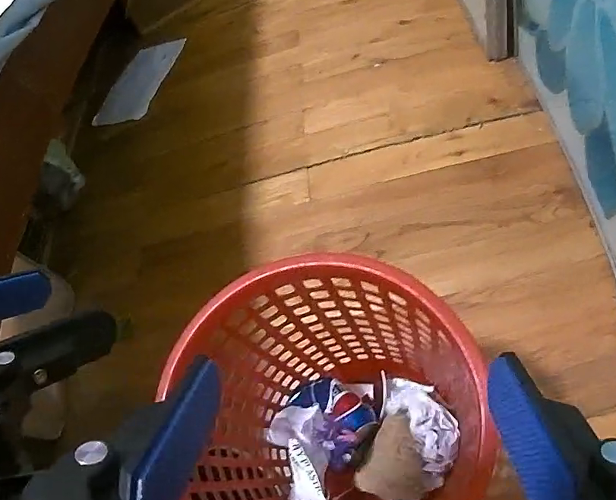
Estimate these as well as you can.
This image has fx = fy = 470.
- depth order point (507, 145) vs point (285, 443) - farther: point (507, 145)
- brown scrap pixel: (389, 463)
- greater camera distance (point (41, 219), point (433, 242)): point (41, 219)
